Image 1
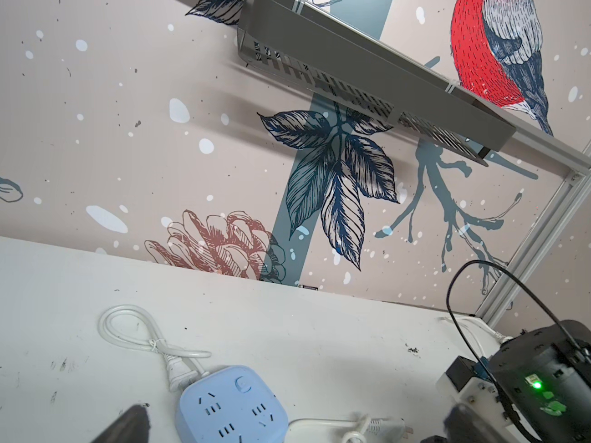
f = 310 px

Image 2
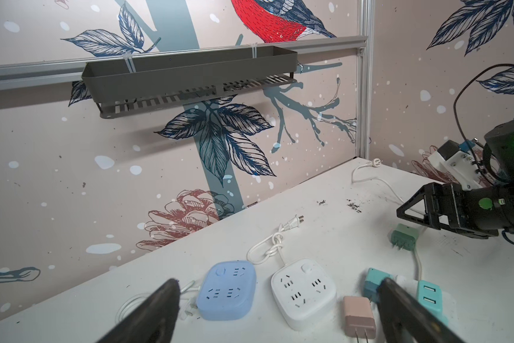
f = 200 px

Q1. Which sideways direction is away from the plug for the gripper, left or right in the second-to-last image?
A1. left

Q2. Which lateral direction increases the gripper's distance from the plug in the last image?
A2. left

